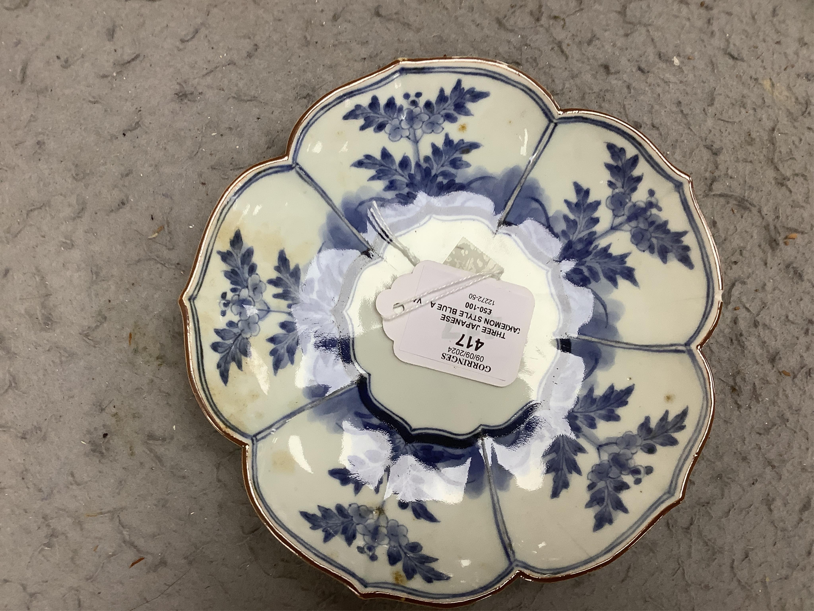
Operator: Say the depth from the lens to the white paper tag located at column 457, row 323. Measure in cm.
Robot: 19.0 cm
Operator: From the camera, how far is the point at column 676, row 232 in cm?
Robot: 18.1 cm
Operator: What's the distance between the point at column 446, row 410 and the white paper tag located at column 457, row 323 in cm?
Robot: 2.8 cm
